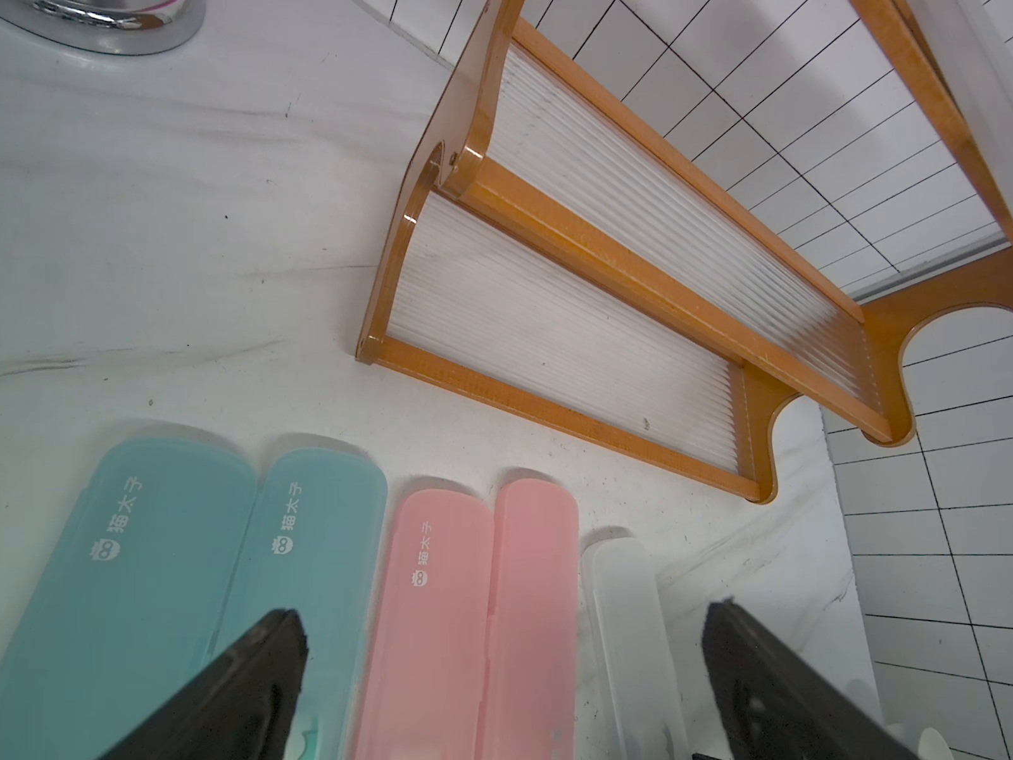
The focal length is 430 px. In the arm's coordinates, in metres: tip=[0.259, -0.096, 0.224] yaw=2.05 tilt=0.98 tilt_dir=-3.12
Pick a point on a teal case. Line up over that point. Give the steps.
Teal case: pixel (308, 560)
Where the gripper would land: (304, 584)
Gap right in the image ≈ 0.000 m
Gap up in the image ≈ 0.011 m
Image right, in the arm's axes = (cos(yaw), sin(yaw)) = (cos(2.05), sin(2.05)) = (-0.461, 0.887)
Image up, in the arm's axes = (-sin(yaw), cos(yaw)) = (-0.887, -0.461)
Move = gap right × image right + gap up × image up = 0.000 × (-0.461, 0.887) + 0.011 × (-0.887, -0.461) = (-0.010, -0.005) m
Goal = tip + move = (0.259, -0.096) + (-0.010, -0.005) = (0.249, -0.101) m
Distance to move = √((-0.010)² + (-0.005)²) = 0.011 m
Lined up before moving (within 0.02 m)? 0.011 < 0.02, so yes
